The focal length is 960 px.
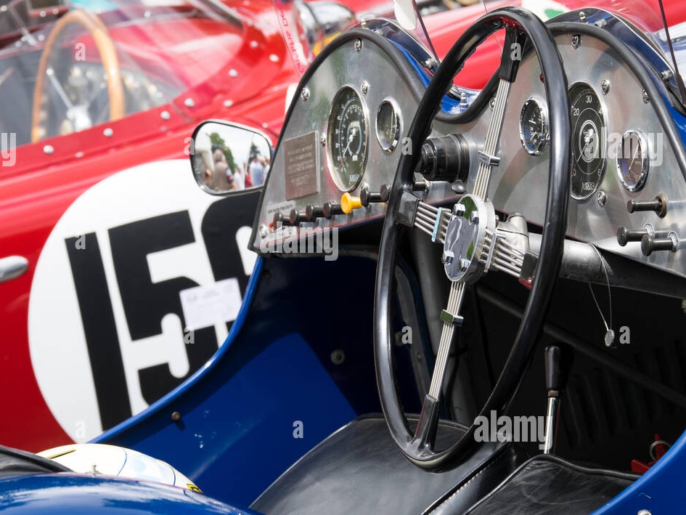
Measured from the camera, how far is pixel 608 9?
5.06 feet

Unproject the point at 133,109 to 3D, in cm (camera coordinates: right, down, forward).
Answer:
(-67, -47, 303)

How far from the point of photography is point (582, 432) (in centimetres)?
205

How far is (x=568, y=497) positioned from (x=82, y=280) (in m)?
1.57

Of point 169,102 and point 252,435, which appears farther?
point 169,102

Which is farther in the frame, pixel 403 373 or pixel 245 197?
pixel 245 197

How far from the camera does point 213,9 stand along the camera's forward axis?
3.35 m

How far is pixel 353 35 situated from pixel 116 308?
114 centimetres

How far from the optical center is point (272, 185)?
2.24m

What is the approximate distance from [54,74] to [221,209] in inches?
33.2

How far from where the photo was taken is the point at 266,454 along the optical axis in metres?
2.24

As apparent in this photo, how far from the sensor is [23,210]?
8.92ft

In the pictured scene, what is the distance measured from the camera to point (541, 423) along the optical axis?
2094 mm

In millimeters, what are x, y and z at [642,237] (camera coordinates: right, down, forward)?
(421, -27, 1370)

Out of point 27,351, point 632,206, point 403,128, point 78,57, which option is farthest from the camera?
point 78,57

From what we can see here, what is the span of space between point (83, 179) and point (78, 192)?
0.17ft

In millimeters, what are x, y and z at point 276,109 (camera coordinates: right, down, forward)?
(-215, -481, 3112)

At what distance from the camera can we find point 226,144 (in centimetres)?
262

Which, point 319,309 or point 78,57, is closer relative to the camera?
point 319,309

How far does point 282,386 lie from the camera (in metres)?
2.27

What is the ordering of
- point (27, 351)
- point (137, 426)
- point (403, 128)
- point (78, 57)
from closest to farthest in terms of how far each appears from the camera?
point (403, 128) < point (137, 426) < point (27, 351) < point (78, 57)

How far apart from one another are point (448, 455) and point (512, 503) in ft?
1.20

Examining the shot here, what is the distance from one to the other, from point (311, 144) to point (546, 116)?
0.72 metres
